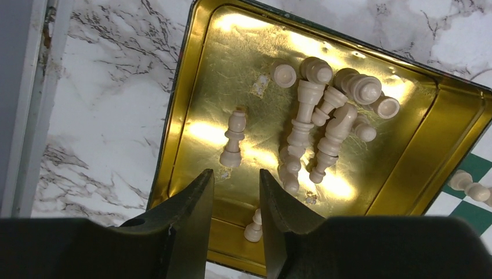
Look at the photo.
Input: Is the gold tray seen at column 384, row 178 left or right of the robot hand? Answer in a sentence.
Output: The gold tray seen at column 384, row 178 lies to the gripper's right.
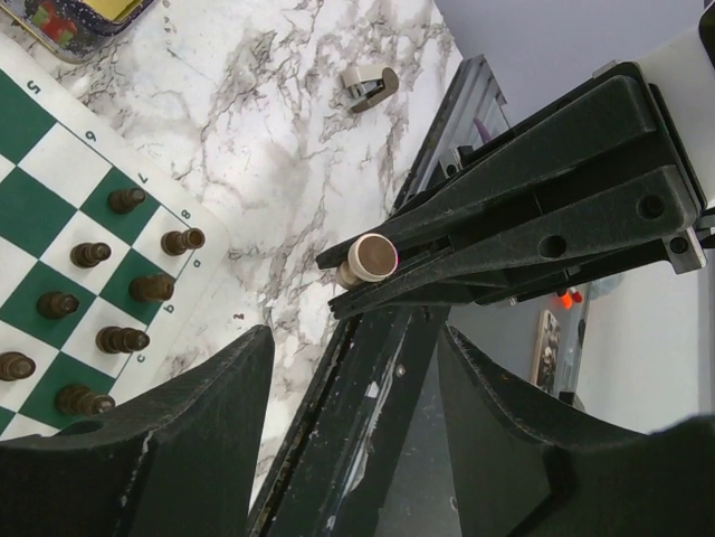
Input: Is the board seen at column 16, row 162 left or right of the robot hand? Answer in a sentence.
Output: The board seen at column 16, row 162 lies to the gripper's left.
